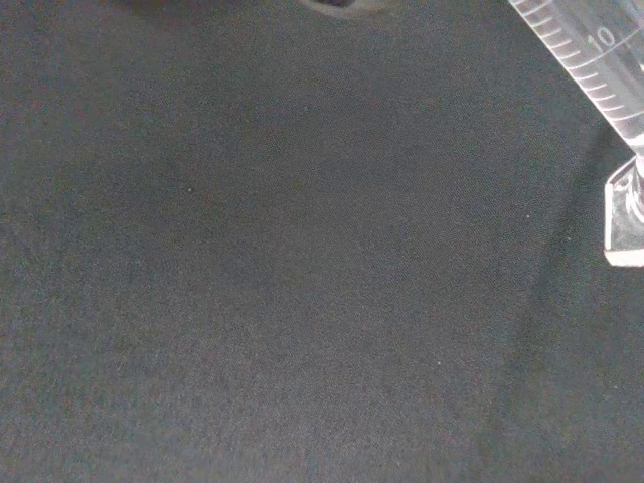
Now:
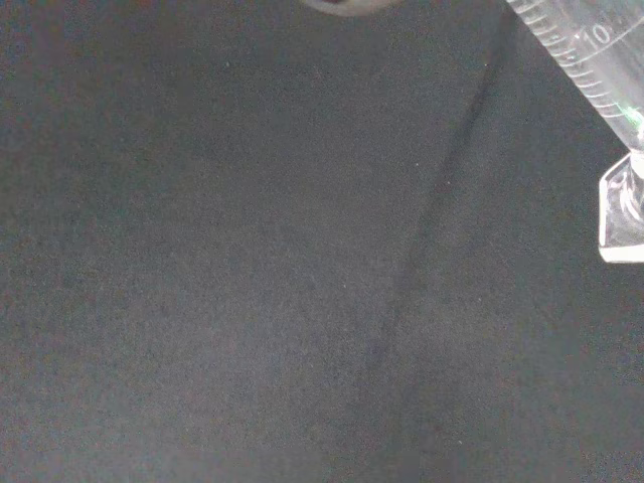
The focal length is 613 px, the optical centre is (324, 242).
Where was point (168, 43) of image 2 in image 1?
[243, 87]
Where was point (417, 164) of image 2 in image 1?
[527, 216]
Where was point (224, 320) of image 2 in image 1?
[295, 400]
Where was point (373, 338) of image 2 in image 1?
[479, 432]
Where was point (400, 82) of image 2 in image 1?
[504, 122]
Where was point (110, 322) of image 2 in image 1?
[164, 396]
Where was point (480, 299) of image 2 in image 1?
[617, 387]
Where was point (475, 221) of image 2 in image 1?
[605, 287]
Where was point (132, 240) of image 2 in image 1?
[194, 301]
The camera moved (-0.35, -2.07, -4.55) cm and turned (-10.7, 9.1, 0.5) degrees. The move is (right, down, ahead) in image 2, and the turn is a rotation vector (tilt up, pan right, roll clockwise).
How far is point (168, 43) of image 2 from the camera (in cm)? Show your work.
Same point in image 1: (243, 87)
Lens distortion: small
With the camera's turn undone = (243, 87) rotated by (10.7, -9.1, -0.5) degrees = (129, -50)
Disparity in y = -50 − 43 = -93 px
Pixels from centre = -50 − 242 = -292 px
Depth = (focal length × move down − pixels from centre × move ahead) ÷ disparity = (613 × (-2.07) − (-292) × (-4.55)) ÷ (-93) = (-1268.91 − 1328.6) ÷ (-93) = -2597.51 ÷ (-93) = 27.9 cm
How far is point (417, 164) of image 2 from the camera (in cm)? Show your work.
Same point in image 1: (527, 216)
Lens distortion: small
With the camera's turn undone = (527, 216) rotated by (10.7, -9.1, -0.5) degrees = (426, 101)
Disparity in y = 101 − 164 = -63 px
Pixels from centre = 101 − 242 = -141 px
Depth = (focal length × move down − pixels from centre × move ahead) ÷ disparity = (613 × (-2.07) − (-141) × (-4.55)) ÷ (-63) = (-1268.91 − 641.55) ÷ (-63) = -1910.46 ÷ (-63) = 30.3 cm
